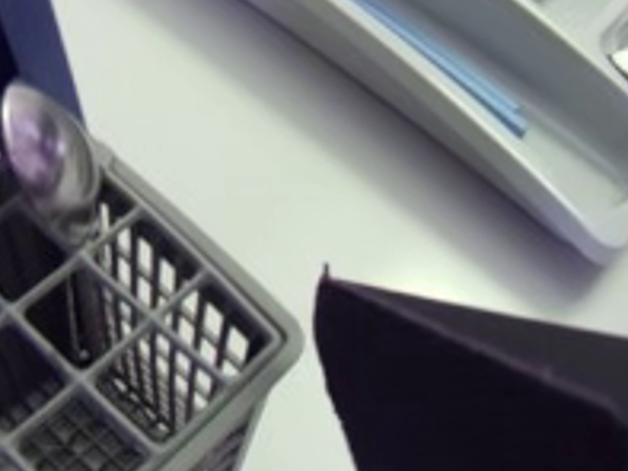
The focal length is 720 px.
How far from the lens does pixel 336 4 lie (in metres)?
0.298

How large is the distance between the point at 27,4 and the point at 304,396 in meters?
0.177

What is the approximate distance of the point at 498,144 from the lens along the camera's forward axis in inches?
10.94

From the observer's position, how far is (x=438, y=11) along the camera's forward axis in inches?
14.20

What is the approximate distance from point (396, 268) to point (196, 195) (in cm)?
8.6

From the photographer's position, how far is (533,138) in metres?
0.334

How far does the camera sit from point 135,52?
0.335 metres

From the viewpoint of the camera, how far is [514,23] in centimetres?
33.2

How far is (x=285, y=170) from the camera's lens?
0.306 meters

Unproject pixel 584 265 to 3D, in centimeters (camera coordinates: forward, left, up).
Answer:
(29.9, -11.8, -1.6)

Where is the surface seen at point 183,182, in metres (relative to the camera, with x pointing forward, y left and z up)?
(0.294, 0.054, 0.022)

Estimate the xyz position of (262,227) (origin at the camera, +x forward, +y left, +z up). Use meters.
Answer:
(0.287, 0.020, 0.003)

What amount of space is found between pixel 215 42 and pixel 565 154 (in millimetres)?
181

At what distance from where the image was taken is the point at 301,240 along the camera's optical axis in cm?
28.6

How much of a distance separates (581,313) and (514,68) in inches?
5.07

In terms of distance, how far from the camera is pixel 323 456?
238mm
